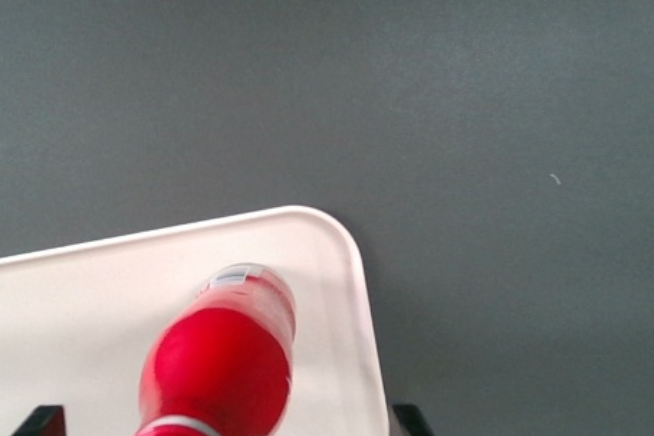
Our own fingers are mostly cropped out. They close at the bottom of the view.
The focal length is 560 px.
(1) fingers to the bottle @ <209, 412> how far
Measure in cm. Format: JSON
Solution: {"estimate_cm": 1.1}
